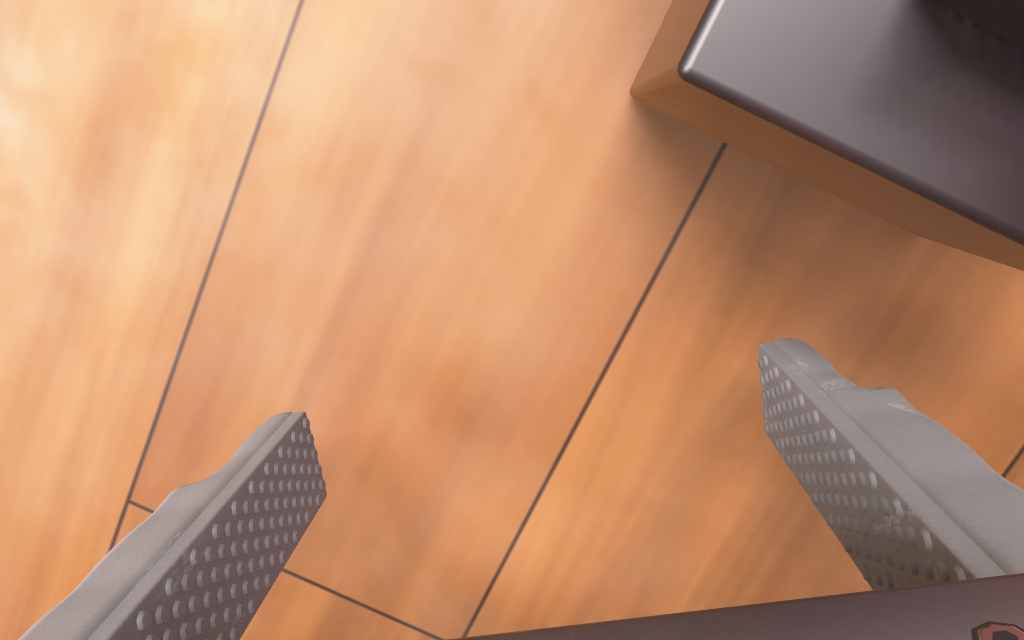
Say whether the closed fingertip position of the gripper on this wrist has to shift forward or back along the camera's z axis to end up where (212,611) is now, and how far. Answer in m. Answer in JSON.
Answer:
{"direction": "back", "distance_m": 0.053}

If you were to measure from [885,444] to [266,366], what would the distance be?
0.175 meters

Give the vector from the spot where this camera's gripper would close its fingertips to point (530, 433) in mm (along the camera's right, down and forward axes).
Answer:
(0, 9, 45)

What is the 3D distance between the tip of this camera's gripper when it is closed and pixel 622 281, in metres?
0.054

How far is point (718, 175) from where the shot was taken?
205 millimetres

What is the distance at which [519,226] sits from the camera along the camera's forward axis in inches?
8.36

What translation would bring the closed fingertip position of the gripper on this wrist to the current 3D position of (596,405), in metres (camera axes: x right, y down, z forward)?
(0.020, 0.000, 0.041)

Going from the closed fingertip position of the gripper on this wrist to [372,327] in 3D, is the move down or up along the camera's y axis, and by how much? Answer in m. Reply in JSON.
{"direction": "up", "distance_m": 0.023}

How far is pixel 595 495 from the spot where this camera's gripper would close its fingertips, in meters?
0.060

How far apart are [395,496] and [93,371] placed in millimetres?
103

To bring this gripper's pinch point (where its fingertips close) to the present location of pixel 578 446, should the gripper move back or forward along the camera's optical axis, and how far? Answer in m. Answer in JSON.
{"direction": "forward", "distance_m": 0.044}

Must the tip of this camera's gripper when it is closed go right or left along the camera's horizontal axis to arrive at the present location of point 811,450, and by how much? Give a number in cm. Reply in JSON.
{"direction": "right", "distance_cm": 5.3}

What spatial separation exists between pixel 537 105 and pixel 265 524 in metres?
0.126

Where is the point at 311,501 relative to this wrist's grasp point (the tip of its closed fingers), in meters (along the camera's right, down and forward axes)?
(-0.054, 0.018, -0.005)

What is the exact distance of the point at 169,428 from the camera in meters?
0.237

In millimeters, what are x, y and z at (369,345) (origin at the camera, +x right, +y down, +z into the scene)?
(-43, 8, 225)

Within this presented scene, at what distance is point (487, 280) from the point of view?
21.7cm

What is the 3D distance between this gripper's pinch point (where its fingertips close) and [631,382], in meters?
0.049

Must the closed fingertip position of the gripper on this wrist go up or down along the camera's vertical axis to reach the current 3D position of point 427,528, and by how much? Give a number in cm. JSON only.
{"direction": "down", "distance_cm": 4.2}

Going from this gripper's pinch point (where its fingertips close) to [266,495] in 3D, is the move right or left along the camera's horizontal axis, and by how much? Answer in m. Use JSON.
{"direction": "left", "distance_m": 0.057}
